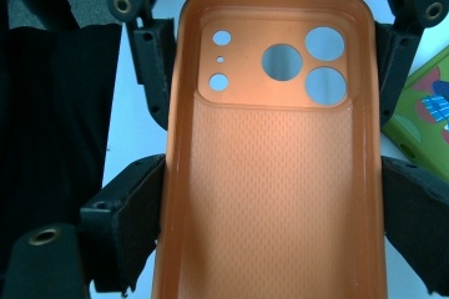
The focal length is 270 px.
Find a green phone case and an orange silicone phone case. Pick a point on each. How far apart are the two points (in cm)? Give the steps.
Green phone case: pixel (445, 127), depth ≈ 17.4 cm
Orange silicone phone case: pixel (271, 218), depth ≈ 8.6 cm
Gap across the image ≈ 12.8 cm
Depth gap = 17.4 - 8.6 = 8.8 cm
Total distance = √(gap across the image² + depth gap²) = √(12.8² + 8.8²) = 15.5 cm
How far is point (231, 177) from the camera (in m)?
0.089
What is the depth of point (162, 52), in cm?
9.2
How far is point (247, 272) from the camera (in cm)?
8.3
